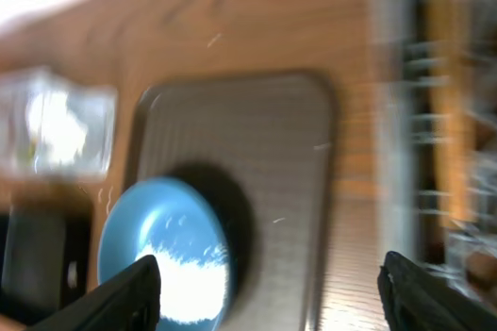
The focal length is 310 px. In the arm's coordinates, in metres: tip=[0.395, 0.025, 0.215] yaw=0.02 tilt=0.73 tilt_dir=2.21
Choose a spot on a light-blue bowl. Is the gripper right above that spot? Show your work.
Light-blue bowl: pixel (161, 217)
Spot straight below the gripper: (374, 235)
Offset right in the picture ≈ -0.261 m
Offset up in the picture ≈ 0.013 m
Picture right, in the arm's axes = (cos(yaw), sin(yaw)) = (cos(0.02), sin(0.02)) = (1.000, 0.020)
Picture up, in the arm's axes = (-sin(yaw), cos(yaw)) = (-0.020, 1.000)
Move = offset right × picture right + offset up × picture up = -0.261 × (1.000, 0.020) + 0.013 × (-0.020, 1.000) = (-0.261, 0.008) m
Goal = tip + move = (0.395, 0.025) + (-0.261, 0.008) = (0.134, 0.033) m
Length of the move = √((-0.261)² + 0.008²) = 0.261 m
Lined up (within 0.02 m)? 0.261 ≥ 0.02, so no
